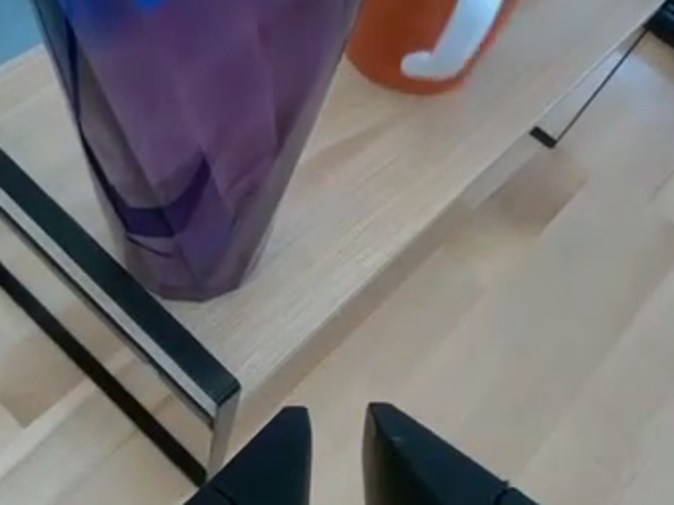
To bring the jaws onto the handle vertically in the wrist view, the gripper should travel 6.9 cm up.
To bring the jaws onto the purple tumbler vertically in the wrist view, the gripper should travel 6.6 cm up.
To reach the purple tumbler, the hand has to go left.
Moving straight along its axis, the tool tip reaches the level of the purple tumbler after 5.8 cm.
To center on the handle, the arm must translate right.
